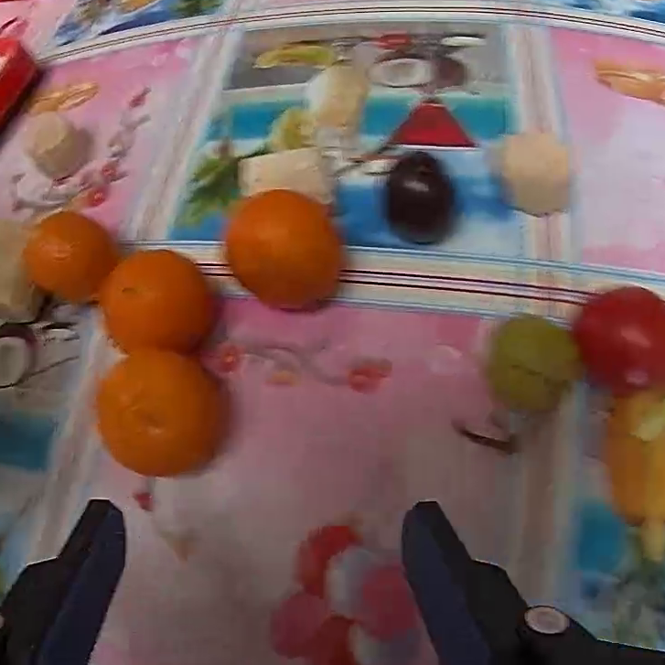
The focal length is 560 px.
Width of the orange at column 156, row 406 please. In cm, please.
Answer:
Around 3.7 cm.
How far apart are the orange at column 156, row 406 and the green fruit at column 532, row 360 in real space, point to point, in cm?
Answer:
Around 9.8 cm.
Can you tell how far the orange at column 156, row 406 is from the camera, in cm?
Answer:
Around 14.8 cm.
